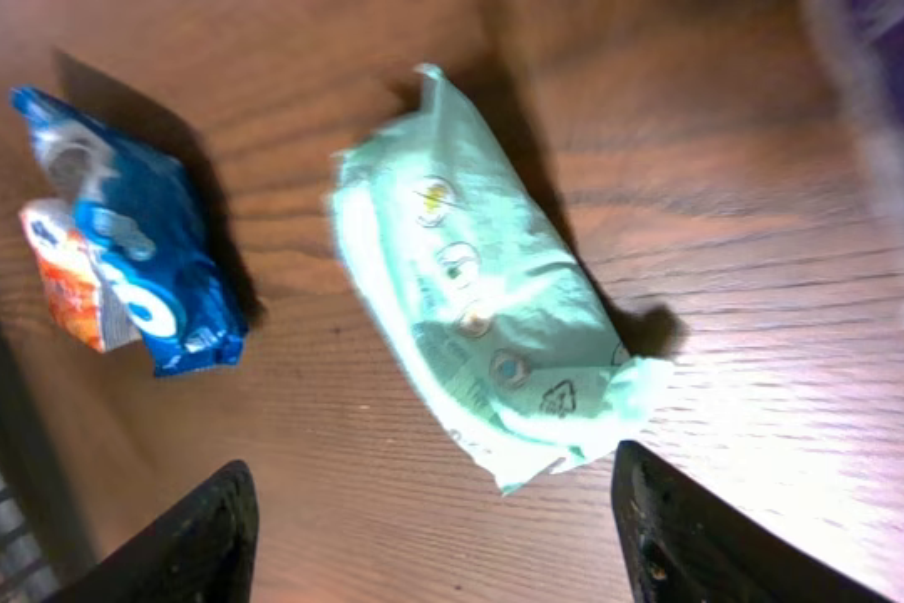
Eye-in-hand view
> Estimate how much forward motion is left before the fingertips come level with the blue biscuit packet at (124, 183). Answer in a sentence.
To be level with the blue biscuit packet at (124, 183), the gripper must still advance 142 mm.
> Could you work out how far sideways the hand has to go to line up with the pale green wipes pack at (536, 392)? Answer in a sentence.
Measured sideways from the fingers, the position of the pale green wipes pack at (536, 392) is 32 mm right.
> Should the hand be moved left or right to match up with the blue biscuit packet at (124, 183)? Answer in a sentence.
Compared with the jaws, the blue biscuit packet at (124, 183) is off to the left.
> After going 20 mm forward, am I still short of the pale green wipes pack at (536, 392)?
yes
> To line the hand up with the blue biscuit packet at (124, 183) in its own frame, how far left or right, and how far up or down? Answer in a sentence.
Aligning the claw with the blue biscuit packet at (124, 183) in the end effector's frame takes 118 mm left and 24 mm up.
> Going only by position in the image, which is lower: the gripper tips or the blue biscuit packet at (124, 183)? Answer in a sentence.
The gripper tips are lower in the image.
